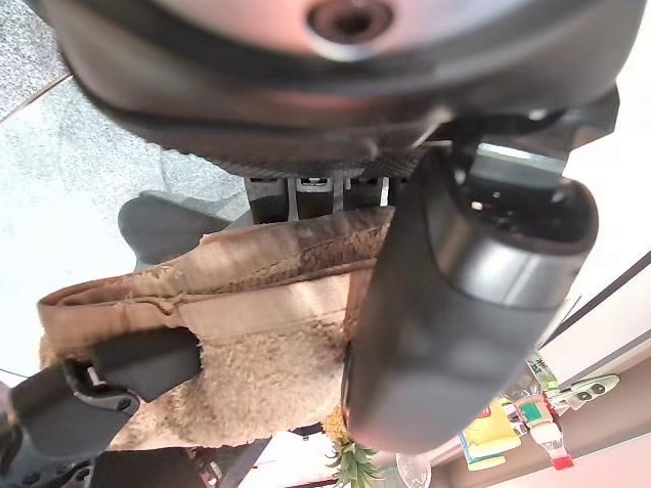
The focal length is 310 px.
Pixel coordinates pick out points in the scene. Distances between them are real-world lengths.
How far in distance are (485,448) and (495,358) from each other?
0.477 meters

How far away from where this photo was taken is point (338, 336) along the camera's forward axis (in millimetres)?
108

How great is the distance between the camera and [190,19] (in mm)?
44

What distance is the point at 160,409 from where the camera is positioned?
0.416 feet

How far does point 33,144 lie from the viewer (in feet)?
2.018

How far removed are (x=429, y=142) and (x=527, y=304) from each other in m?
0.037

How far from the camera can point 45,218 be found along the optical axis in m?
0.724

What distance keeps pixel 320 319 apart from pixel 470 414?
5.2 cm

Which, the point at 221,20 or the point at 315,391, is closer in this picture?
the point at 221,20

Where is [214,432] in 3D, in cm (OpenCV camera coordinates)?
(-4.4, 7.4, 12.2)

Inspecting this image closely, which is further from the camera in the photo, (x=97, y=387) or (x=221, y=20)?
(x=97, y=387)

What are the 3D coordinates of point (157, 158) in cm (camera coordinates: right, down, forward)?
(-33.5, -17.0, 64.8)

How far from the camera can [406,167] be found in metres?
0.085

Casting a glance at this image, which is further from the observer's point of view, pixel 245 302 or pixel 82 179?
pixel 82 179

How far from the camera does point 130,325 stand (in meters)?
0.123

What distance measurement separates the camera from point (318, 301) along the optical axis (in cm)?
10.5

